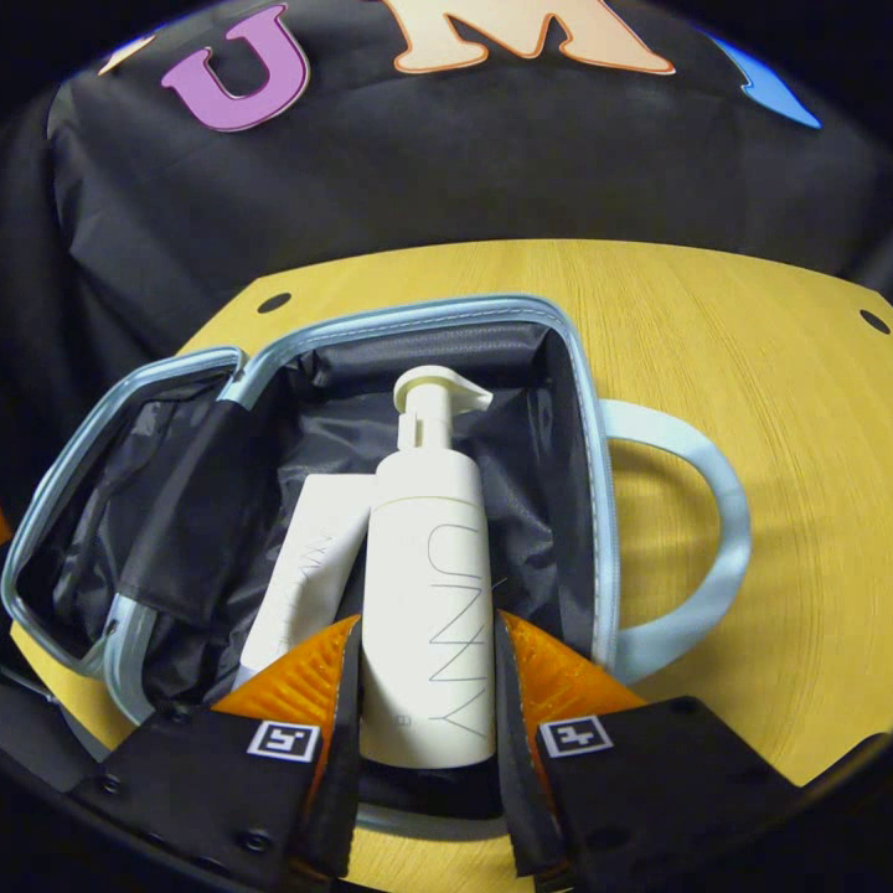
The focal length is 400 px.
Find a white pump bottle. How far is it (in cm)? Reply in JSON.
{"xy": [424, 597], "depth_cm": 12.0}
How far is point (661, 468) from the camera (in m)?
0.237
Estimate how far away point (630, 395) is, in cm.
28.2
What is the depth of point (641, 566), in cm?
20.1
